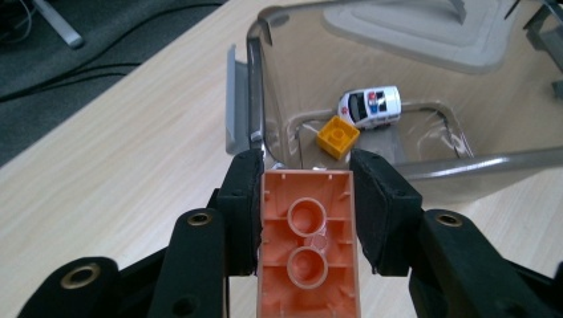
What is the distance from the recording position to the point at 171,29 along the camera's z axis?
55.55 inches

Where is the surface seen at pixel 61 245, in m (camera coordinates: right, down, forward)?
(-0.224, 0.089, 0.292)

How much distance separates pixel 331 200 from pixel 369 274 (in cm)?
20.0

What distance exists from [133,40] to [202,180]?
138.8cm

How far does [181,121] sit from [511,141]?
1.235 ft

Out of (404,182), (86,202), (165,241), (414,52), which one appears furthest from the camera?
(414,52)

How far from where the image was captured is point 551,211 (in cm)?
27.3

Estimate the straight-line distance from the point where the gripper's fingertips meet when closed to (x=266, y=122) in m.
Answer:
0.094

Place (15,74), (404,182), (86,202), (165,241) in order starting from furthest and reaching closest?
(15,74), (86,202), (165,241), (404,182)

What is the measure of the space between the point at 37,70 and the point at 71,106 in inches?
13.06

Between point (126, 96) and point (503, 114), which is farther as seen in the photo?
point (126, 96)

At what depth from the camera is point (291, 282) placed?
8.3 cm

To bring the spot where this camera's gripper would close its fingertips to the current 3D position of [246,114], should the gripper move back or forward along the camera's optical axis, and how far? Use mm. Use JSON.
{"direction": "forward", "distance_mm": 82}

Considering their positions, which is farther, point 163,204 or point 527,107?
point 527,107

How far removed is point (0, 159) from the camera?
1121mm

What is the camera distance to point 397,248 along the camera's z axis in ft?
0.251

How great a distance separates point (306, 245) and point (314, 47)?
225mm

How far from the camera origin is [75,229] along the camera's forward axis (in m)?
0.299

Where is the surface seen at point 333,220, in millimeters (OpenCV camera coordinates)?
(16, 19, 88)

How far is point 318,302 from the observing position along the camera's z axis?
8.2cm

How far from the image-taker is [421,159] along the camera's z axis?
12.06 inches

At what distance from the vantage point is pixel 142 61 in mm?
1320

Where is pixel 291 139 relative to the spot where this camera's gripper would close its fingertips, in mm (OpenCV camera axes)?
(2, -30, 214)

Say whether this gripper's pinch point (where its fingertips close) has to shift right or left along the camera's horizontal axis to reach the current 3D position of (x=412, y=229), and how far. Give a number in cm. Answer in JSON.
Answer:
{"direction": "right", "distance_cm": 2.5}

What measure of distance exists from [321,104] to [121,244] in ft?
0.875

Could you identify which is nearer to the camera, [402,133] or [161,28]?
[402,133]

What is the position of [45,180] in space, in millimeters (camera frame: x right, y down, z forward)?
(-272, 25, 330)
